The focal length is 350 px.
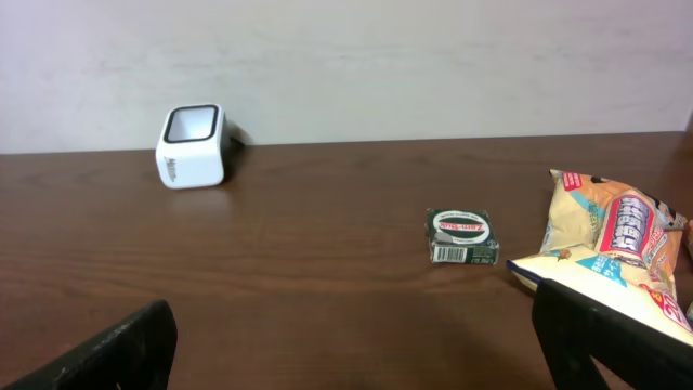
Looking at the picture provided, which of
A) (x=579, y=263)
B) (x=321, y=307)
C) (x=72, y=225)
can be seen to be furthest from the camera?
(x=72, y=225)

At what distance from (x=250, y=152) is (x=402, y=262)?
35.5 cm

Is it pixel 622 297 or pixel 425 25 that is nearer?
pixel 622 297

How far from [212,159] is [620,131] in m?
0.651

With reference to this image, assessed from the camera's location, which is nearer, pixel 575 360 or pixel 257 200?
pixel 575 360

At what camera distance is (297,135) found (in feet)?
1.970

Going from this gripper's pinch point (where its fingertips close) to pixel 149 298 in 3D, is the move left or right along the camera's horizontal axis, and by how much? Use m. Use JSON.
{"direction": "left", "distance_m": 0.181}

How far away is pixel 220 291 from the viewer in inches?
13.05

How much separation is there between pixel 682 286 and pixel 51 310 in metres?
0.569

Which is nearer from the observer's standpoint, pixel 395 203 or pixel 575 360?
pixel 575 360

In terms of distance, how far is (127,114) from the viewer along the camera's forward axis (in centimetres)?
58.7

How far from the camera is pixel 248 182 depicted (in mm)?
509

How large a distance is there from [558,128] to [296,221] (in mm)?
465

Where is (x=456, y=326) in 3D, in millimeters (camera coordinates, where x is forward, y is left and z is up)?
(286, -92, -109)

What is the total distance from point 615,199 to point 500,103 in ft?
0.917

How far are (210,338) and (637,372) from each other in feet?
0.955

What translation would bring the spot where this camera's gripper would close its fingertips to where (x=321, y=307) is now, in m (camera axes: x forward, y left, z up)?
(0.216, 0.020, -0.066)

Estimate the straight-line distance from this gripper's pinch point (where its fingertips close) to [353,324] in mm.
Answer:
212

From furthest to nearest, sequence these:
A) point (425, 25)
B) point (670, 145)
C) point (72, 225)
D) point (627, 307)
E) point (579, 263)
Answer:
point (670, 145) → point (425, 25) → point (72, 225) → point (579, 263) → point (627, 307)

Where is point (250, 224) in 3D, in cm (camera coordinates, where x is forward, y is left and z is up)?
(42.2, 11.1, -3.7)

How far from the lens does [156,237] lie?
0.407 meters

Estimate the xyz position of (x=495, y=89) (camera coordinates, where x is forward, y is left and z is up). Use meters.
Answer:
(0.548, -0.238, 0.163)

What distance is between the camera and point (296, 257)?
368 mm

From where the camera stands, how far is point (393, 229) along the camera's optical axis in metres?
0.400

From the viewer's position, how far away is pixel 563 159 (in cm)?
52.4

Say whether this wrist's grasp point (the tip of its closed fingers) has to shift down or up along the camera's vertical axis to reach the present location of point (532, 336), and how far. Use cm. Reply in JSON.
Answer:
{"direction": "down", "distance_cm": 7.8}

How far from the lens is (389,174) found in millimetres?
508
